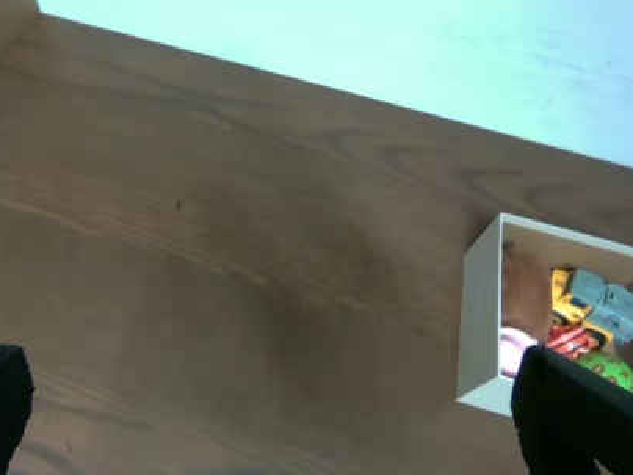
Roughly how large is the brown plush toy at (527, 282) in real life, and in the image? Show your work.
Real span ≈ 8.8 cm
Edge pixels: (527, 251), (527, 333)
Apparent span = 333 - 251 = 82 px
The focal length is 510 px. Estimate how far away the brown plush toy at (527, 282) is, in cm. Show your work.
Distance = focal length · real span / apparent span = 510 · 8.8 / 82 = 54.7 cm
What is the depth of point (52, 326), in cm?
56.0
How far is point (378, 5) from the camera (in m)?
0.656
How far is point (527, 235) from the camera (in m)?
0.573
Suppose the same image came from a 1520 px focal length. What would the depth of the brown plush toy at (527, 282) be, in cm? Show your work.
Distance = focal length · real span / apparent span = 1520 · 8.8 / 82 = 163.1 cm
